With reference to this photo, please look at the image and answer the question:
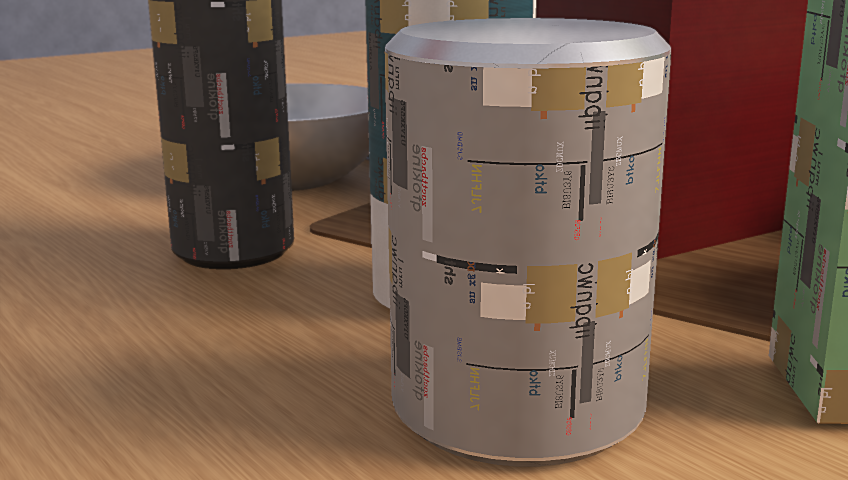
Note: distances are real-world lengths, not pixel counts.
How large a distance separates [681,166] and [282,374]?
0.191 metres

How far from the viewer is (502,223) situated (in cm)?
23.0

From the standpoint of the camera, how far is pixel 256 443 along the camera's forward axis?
267mm

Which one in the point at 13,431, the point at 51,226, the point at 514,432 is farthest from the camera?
the point at 51,226

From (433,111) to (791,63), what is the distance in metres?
0.247

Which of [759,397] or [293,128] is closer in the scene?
[759,397]

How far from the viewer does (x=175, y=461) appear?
25.8 centimetres

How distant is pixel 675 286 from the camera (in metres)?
0.375

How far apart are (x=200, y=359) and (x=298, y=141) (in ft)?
0.618

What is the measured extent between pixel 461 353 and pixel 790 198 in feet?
0.391

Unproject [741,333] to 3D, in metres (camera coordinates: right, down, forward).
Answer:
(0.110, 0.032, 0.335)

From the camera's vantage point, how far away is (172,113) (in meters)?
0.385

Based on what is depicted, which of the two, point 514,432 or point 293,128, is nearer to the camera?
point 514,432

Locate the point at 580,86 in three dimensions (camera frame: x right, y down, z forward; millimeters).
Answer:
(36, -35, 220)

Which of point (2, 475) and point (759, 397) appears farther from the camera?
point (759, 397)

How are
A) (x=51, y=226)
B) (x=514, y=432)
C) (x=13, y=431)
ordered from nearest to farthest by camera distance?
(x=514, y=432) < (x=13, y=431) < (x=51, y=226)

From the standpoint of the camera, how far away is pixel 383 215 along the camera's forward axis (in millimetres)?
347

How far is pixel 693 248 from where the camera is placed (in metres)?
0.415

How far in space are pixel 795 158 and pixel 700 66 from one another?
111 mm

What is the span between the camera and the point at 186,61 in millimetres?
374

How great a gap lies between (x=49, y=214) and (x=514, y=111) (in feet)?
1.103

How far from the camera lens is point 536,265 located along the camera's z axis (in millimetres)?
233

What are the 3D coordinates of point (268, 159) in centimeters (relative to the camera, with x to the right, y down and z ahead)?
(-6.4, -3.3, 39.5)
